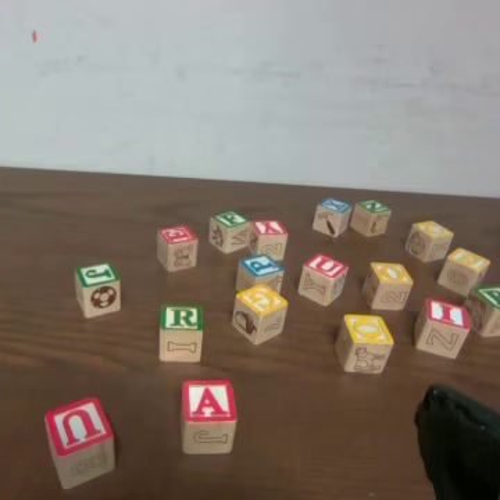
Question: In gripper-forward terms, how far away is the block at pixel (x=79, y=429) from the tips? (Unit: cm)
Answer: 10.4

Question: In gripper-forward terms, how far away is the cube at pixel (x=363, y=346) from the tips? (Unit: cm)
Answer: 18.3

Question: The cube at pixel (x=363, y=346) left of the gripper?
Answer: No.

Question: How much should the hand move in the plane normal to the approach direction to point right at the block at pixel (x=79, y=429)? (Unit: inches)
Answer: 2.4 left; 4.8 down

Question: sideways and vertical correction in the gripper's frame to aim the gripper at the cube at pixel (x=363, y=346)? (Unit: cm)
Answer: 12.0 right; 12.7 down

